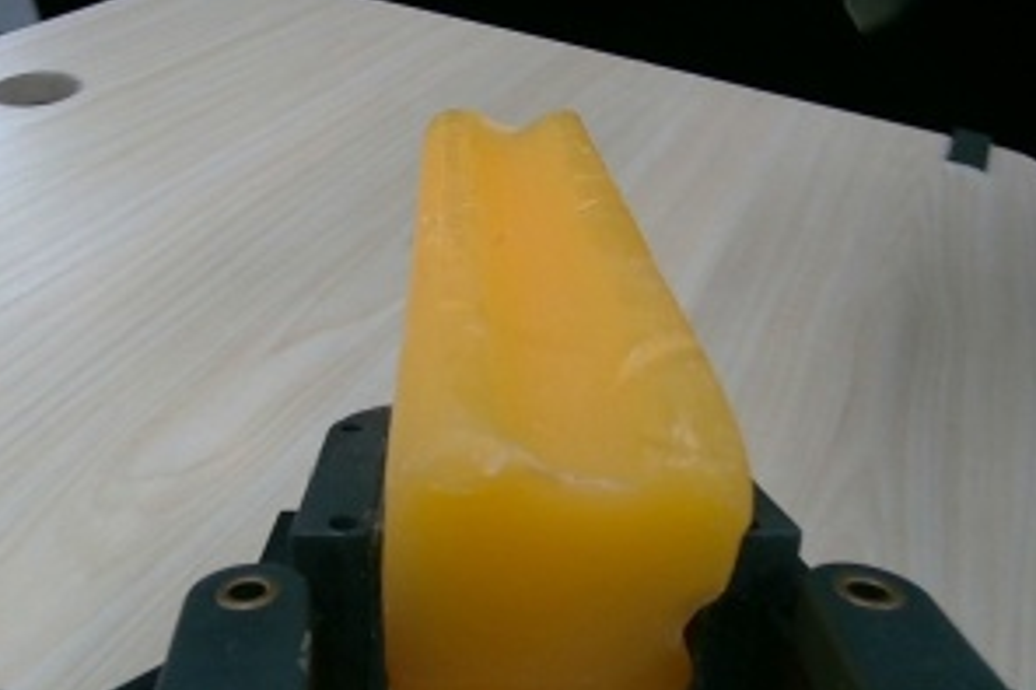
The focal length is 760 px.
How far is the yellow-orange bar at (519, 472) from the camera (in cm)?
6.4
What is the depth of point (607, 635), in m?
0.069
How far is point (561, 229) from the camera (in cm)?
9.7
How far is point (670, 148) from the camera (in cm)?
41.1
